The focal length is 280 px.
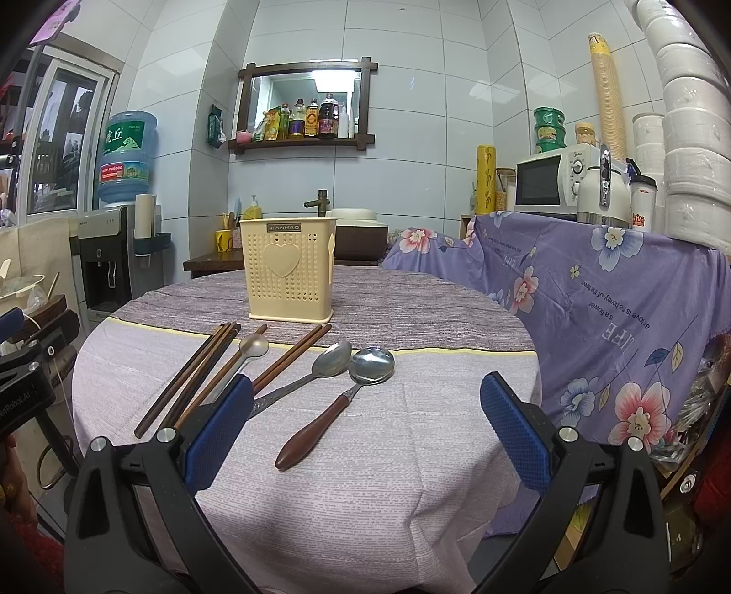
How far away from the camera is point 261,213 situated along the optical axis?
53.45 inches

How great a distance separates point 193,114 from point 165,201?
410 mm

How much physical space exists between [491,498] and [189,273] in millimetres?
1265

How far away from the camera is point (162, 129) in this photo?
0.855 meters

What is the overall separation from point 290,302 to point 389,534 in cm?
34.7

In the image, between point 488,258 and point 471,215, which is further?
point 471,215

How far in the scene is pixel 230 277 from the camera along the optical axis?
0.681m

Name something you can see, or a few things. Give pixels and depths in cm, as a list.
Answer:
- microwave [550, 183]: 80.0 cm
- brown handle [341, 402]: 23.0 cm
- pale spoon [249, 349]: 30.3 cm
- metal spoon [320, 368]: 28.4 cm
- cream perforated utensil holder [289, 270]: 39.7 cm

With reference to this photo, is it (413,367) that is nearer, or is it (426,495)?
(426,495)

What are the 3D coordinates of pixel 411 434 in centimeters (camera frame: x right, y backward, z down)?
(3.5, -19.7, 10.7)

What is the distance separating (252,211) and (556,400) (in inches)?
58.00

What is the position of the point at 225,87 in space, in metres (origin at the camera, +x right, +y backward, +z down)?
(-0.738, -1.034, -1.088)

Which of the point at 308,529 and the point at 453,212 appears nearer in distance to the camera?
the point at 308,529

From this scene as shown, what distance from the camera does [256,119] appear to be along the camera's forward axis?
1.250 meters

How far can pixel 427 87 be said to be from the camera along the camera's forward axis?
1.236 m

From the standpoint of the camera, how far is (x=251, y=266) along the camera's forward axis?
40.0 centimetres

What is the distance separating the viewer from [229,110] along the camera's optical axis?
115.3 cm

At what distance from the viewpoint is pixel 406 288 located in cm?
62.4
